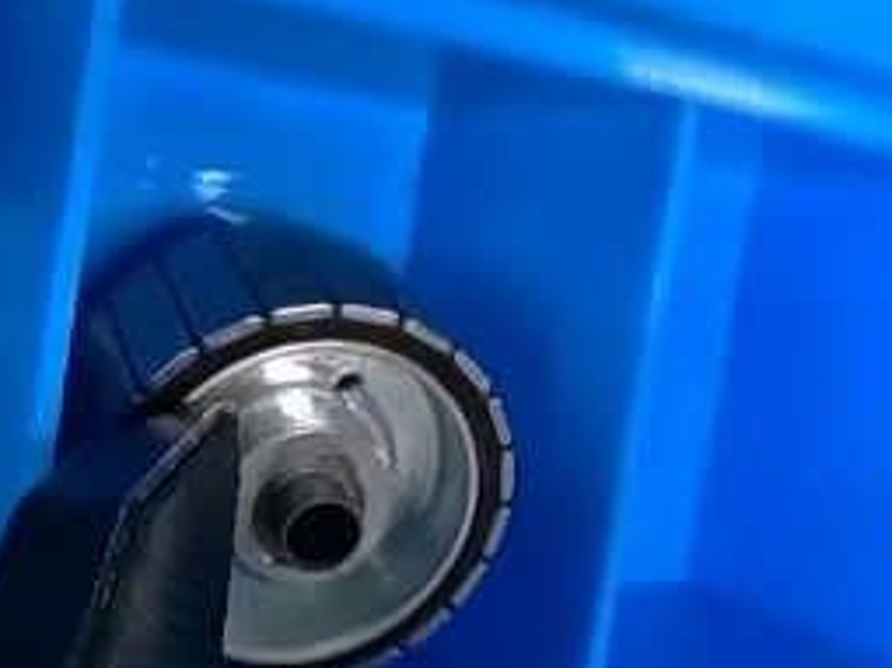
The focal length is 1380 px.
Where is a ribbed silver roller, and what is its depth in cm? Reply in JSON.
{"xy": [376, 438], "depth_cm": 11.3}
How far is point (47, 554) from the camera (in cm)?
7.6
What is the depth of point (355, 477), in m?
0.110
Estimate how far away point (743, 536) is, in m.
0.159
